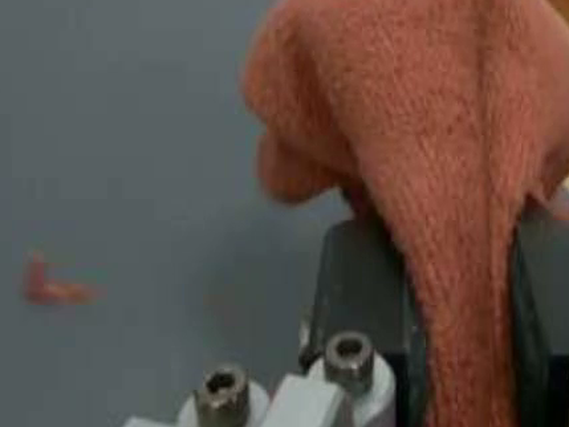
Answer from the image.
Question: What's the camera's distance to point column 20, row 48?
1: 71.9 cm
2: 145.1 cm
3: 35.6 cm
4: 292.8 cm
Answer: 3

Question: Give the depth of point column 551, row 139 relative to the camera.
1: 12.3 cm
2: 7.0 cm
Answer: 1

Question: How far away does point column 53, row 159 sit from the point where this was shot?
1: 9.6 cm
2: 17.4 cm
3: 31.4 cm
Answer: 3

Question: How much further away from here is point column 163, row 64 than point column 124, row 310?
1: 10.7 cm
2: 29.4 cm
3: 15.0 cm
4: 21.0 cm
Answer: 1

